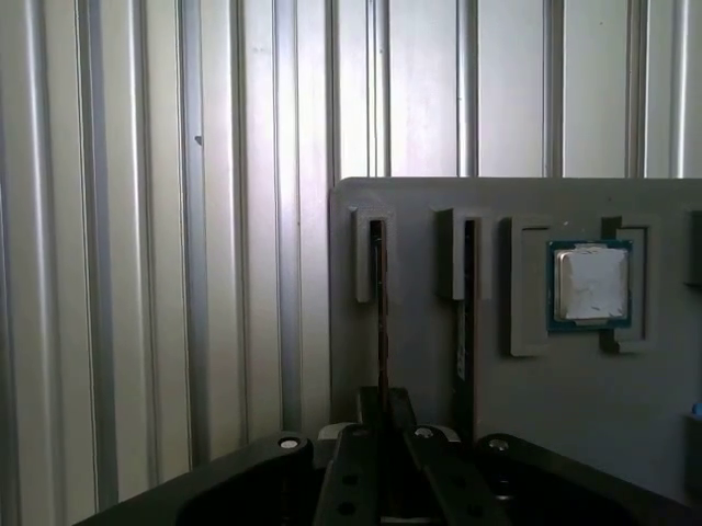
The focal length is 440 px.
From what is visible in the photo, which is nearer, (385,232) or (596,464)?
(385,232)

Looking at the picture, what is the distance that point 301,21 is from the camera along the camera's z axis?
0.183 metres

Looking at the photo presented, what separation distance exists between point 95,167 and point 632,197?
0.754 feet

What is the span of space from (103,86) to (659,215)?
24.4cm

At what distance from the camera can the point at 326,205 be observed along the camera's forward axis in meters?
0.185

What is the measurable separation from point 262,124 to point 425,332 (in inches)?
4.40

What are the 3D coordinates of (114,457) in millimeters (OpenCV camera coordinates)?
(-102, 82, 185)

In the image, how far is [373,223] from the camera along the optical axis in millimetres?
169

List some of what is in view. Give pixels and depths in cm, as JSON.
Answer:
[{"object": "ram", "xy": [381, 311], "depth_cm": 17.1}, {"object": "square silver processor", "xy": [591, 283], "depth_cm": 17.6}, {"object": "grey parts holder", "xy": [416, 218], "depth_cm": 18.1}]

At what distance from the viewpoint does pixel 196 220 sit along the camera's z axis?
0.183 metres

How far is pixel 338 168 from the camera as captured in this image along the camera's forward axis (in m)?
0.186

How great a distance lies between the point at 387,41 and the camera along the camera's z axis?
7.30 inches

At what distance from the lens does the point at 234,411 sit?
187mm

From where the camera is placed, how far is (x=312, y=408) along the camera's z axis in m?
0.188

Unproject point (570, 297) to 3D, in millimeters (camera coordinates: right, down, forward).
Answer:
(89, 12, 176)

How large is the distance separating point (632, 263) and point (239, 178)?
168 mm

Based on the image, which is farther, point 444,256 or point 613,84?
point 613,84
